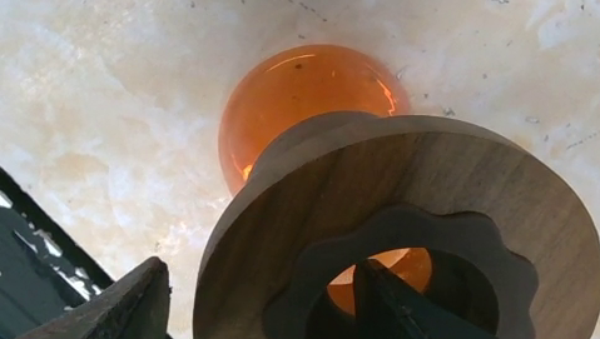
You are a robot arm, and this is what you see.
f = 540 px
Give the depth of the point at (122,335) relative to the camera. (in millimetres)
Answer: The camera depth at the point at (122,335) is 97 mm.
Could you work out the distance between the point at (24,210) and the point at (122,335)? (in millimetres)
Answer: The segment joining the point at (24,210) and the point at (122,335) has a length of 190 mm.
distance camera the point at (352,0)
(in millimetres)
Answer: As far as I can tell, the point at (352,0) is 237 mm from the camera.
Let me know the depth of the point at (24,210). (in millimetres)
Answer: The distance from the camera to the point at (24,210) is 257 mm.
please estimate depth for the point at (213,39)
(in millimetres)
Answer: From the lens, the point at (213,39) is about 237 mm away.
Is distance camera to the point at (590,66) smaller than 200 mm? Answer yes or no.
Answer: no
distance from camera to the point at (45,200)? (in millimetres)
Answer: The camera's distance to the point at (45,200) comes out to 257 mm.
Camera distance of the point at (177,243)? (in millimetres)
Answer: Along the camera's viewing axis, the point at (177,243) is 274 mm out.
